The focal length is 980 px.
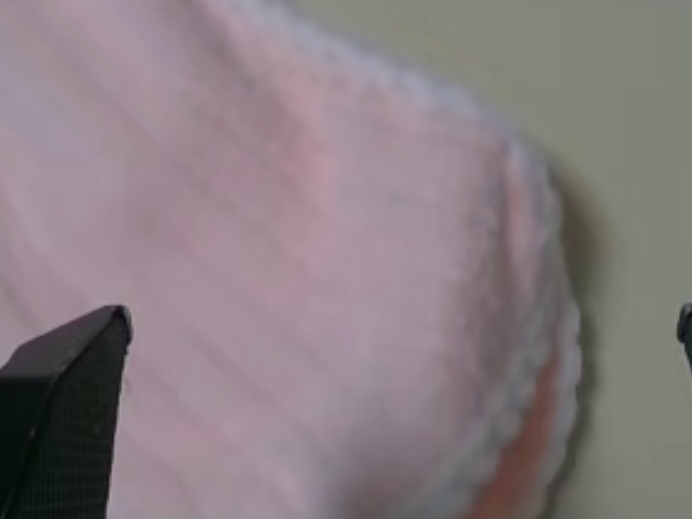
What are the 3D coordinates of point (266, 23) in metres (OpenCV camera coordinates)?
(-0.021, -0.063, 0.262)

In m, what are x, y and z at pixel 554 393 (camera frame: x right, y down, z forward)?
(0.046, 0.030, 0.218)

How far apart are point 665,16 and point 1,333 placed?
190mm

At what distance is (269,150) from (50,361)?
0.488ft

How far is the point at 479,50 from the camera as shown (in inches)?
9.87

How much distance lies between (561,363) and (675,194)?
0.155ft

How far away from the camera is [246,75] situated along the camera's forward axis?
259 mm

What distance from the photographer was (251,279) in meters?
0.242

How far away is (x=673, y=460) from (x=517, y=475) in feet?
0.113

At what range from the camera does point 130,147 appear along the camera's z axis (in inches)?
10.42

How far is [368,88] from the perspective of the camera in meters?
0.249

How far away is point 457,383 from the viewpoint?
0.215 metres

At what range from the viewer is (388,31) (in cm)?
25.9

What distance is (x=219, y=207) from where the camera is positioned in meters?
0.251

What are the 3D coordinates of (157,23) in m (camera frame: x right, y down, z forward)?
(-0.052, -0.065, 0.271)

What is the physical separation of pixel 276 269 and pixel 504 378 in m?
0.062

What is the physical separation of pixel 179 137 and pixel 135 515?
0.098 meters

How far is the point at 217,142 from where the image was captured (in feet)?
0.841
